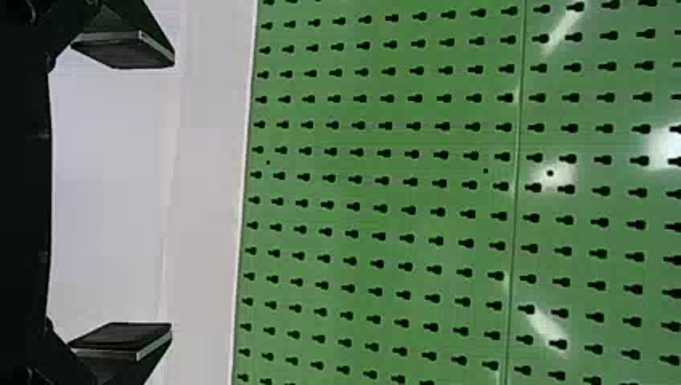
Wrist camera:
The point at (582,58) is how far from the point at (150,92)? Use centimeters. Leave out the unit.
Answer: 66.1
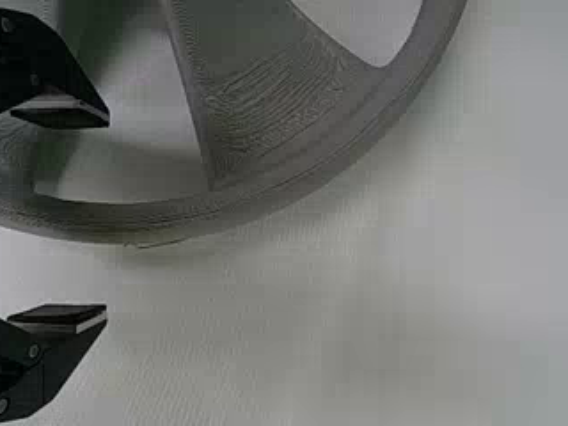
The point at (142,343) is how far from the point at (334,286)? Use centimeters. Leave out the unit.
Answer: 9.8
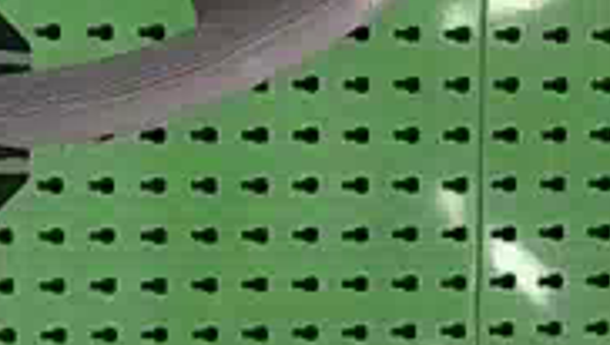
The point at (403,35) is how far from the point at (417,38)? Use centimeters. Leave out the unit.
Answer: 1.4
